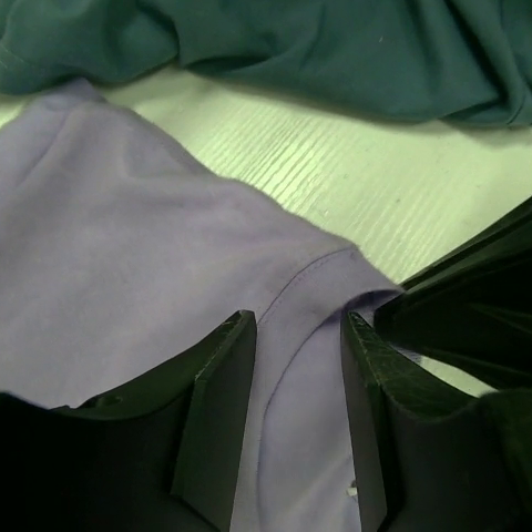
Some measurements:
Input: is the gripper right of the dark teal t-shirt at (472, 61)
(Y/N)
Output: N
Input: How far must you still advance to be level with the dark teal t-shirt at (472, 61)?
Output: 13.1 centimeters.
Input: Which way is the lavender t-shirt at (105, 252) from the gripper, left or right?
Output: Left, I think.
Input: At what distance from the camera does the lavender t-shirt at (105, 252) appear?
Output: Depth: 17.8 centimeters.
